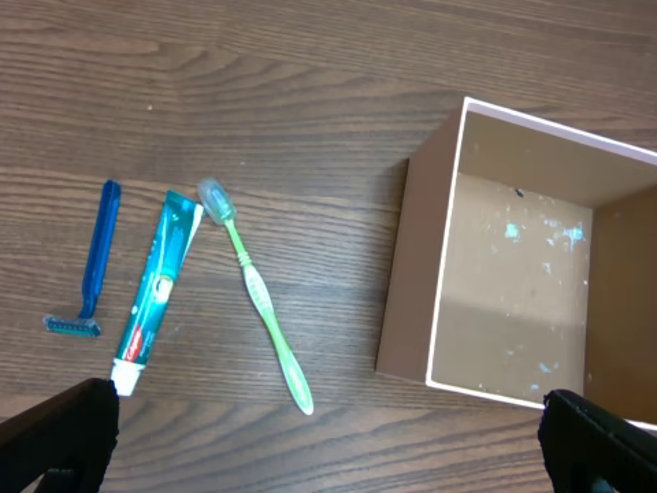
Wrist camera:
> Which of the spot at 318,80 or the spot at 47,199 is the shorter distance from the camera?
the spot at 47,199
> Which of the spot at 624,193 or the spot at 560,408 is the shorter distance from the camera?
the spot at 560,408
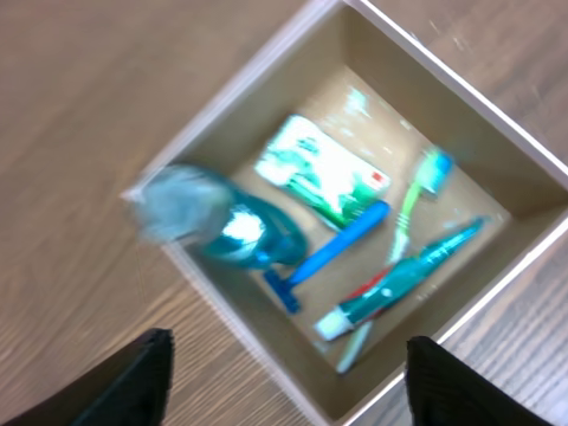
> Which of the spot at 439,402 or the spot at 279,154 is the shorter distance from the camera?
the spot at 439,402
> Which of the spot at 370,39 or the spot at 268,399 is the shorter distance from the camera?
the spot at 370,39
